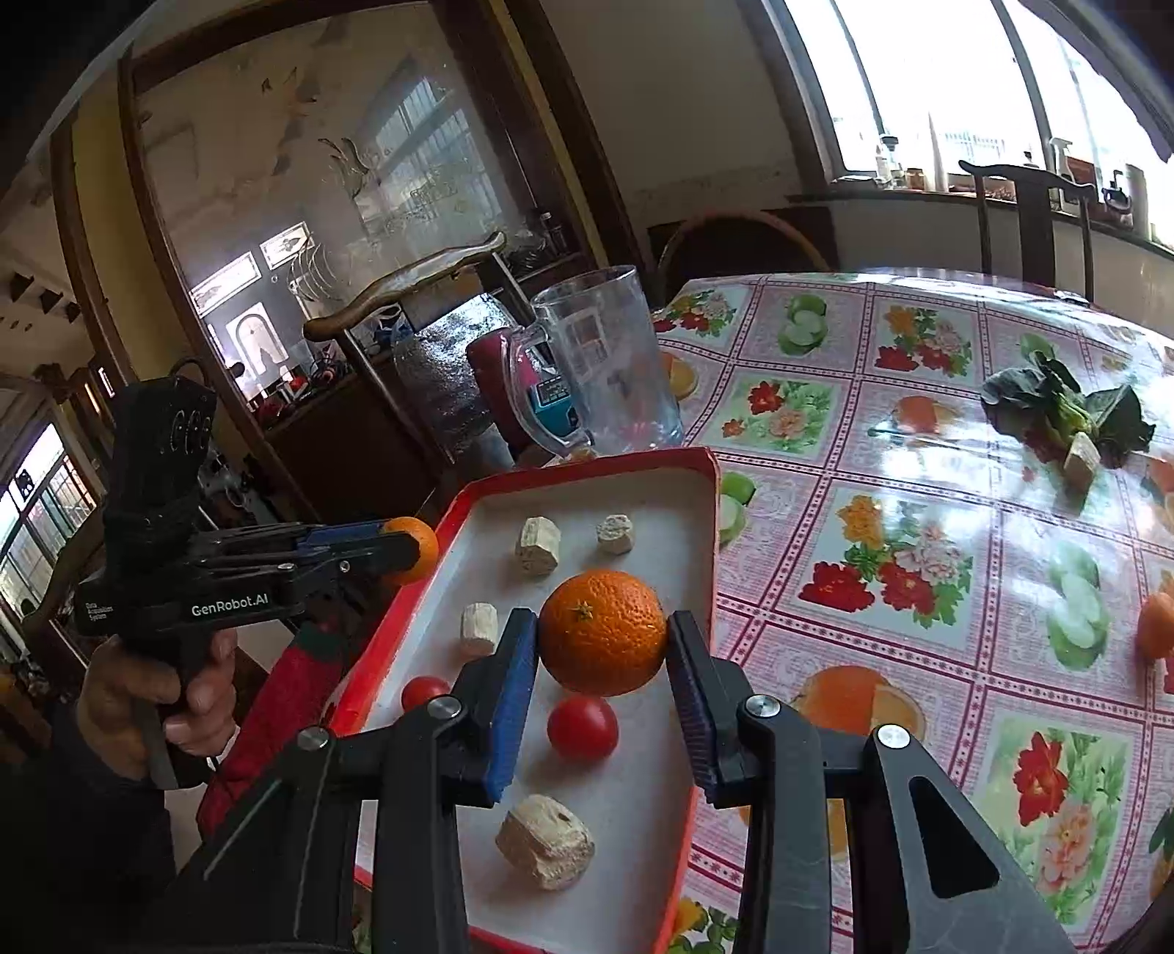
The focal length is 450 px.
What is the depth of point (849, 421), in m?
0.313
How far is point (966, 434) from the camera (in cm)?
25.3
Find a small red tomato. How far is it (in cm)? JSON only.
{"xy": [580, 726], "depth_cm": 17.8}
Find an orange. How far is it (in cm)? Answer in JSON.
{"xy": [601, 627], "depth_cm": 10.9}
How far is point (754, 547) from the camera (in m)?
0.259
